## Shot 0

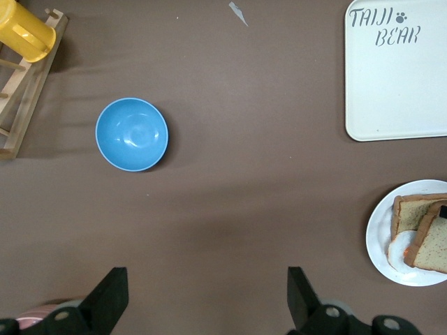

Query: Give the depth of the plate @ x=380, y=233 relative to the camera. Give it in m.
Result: ~0.552 metres
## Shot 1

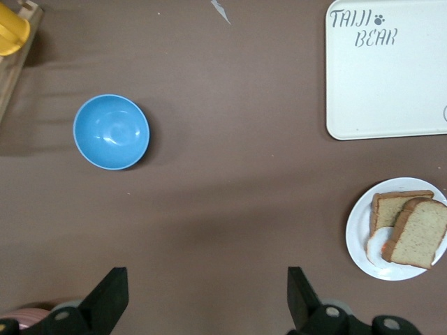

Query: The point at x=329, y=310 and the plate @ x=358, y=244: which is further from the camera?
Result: The plate @ x=358, y=244
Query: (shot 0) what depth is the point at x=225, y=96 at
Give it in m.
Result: ~0.532 metres
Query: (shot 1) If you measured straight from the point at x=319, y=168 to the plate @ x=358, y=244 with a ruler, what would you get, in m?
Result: ~0.184 metres
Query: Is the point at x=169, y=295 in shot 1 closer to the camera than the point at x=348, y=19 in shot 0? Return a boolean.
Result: False
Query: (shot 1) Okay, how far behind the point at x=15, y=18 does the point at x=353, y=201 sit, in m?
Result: ~0.133 metres
